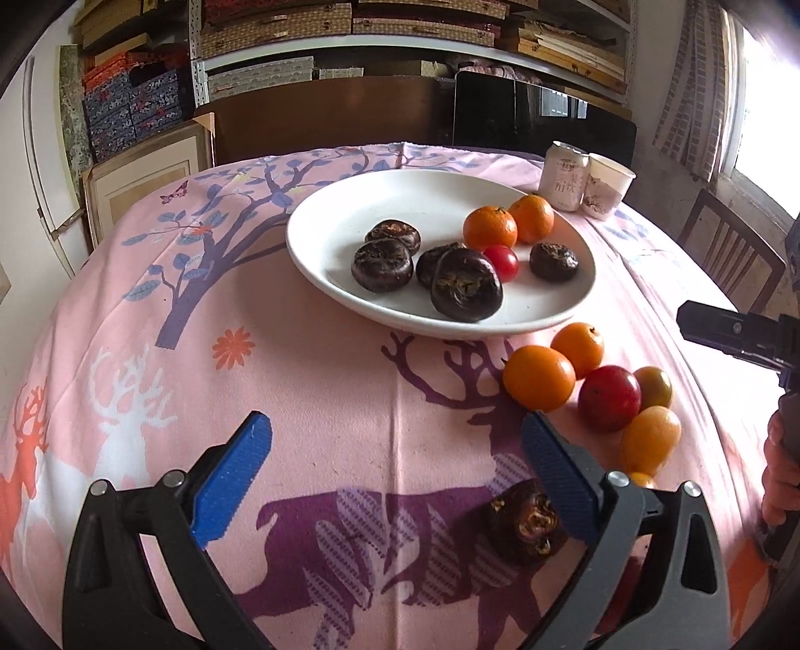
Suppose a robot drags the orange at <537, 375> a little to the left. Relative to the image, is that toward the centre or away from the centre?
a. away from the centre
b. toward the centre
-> b.
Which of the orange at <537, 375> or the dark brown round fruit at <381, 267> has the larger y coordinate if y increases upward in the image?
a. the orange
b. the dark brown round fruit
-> b.
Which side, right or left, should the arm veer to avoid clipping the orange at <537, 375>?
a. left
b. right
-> a.
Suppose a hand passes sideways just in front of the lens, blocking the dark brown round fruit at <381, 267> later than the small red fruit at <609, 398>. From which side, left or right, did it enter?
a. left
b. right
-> b.
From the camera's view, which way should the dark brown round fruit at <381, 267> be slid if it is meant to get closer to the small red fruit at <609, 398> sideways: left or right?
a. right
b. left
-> a.
